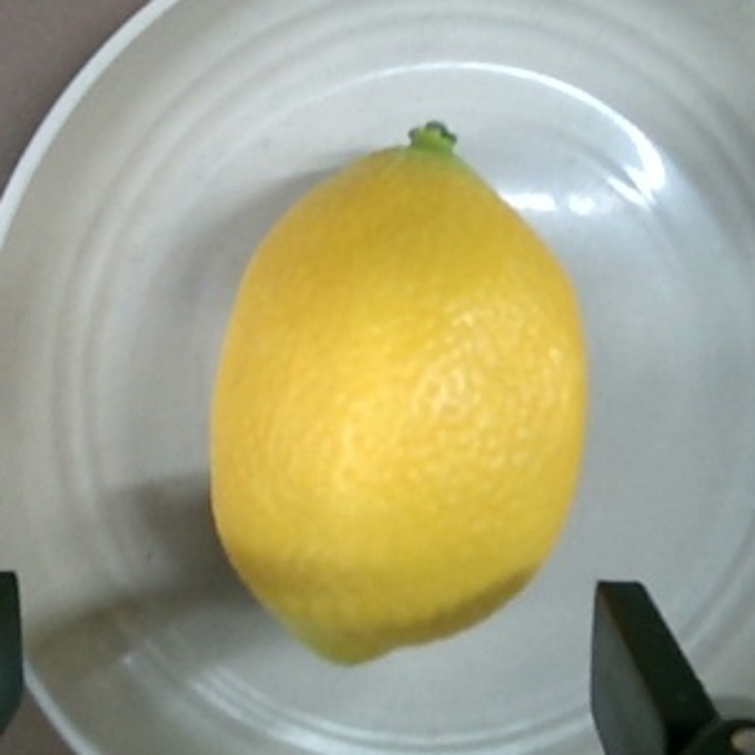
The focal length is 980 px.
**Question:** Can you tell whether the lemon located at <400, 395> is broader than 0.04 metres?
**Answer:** yes

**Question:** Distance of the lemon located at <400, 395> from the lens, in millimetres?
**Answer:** ~141 millimetres

